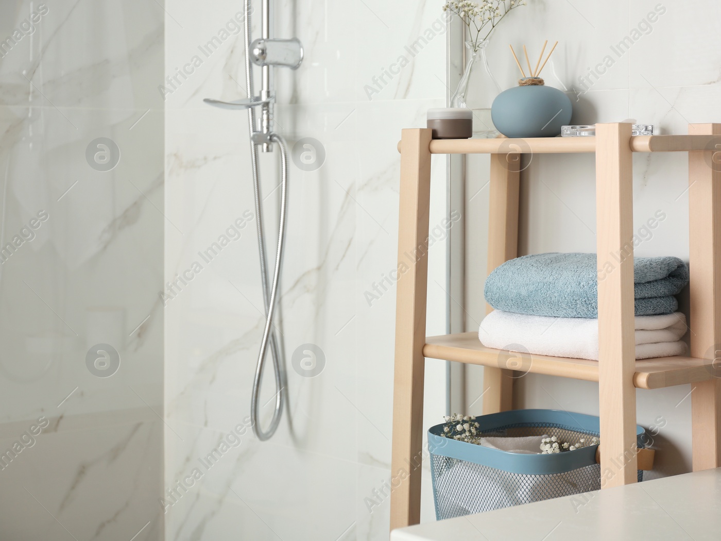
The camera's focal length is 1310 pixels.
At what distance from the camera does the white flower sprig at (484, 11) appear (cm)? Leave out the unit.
205.9
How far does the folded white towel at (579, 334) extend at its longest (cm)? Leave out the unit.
28.8
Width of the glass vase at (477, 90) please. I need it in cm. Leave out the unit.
7.3
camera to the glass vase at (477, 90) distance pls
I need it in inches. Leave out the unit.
83.1
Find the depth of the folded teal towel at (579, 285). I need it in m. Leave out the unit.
1.796
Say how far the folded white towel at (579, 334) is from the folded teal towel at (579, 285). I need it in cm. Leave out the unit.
6.8
